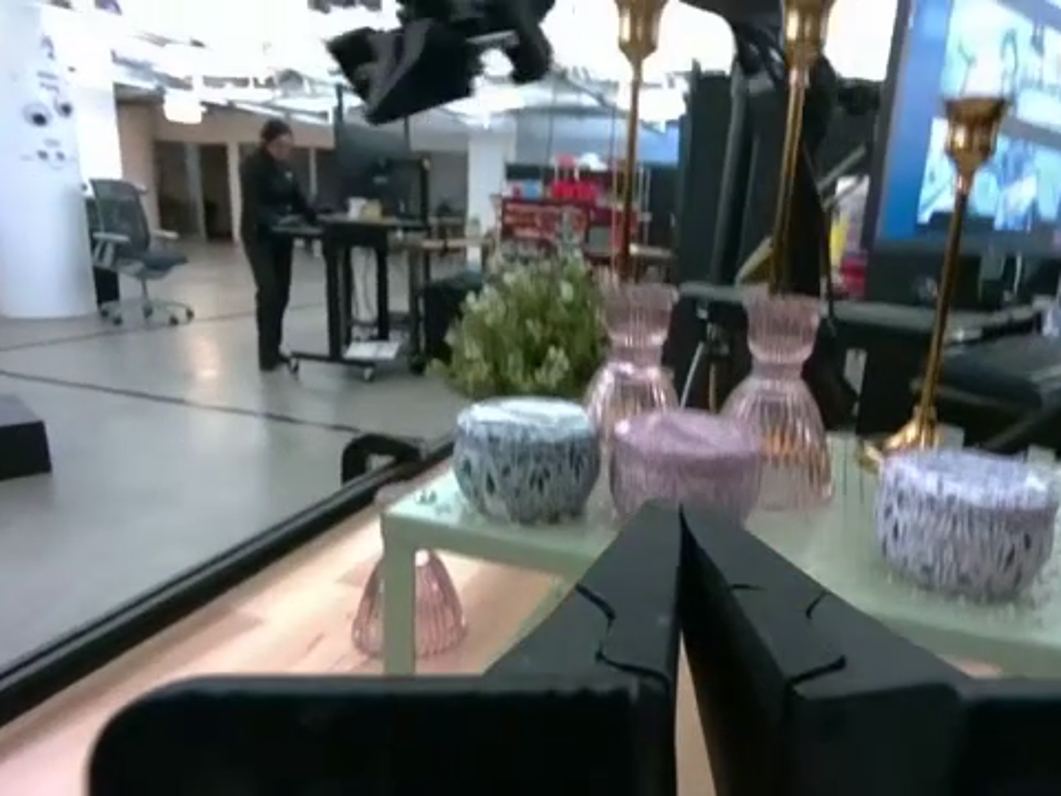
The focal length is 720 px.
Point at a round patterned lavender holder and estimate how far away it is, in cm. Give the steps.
Position in the image: (527, 461)
Endpoints: (454, 461), (600, 461)
Span in pixels = 600 - 454 = 146 px
True span ~ 6.7 cm
Distance = focal length * true span / span in pixels = 720 * 6.7 / 146 = 33.0 cm
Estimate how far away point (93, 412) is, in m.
3.167
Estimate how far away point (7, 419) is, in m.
2.693
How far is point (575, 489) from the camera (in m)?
0.326
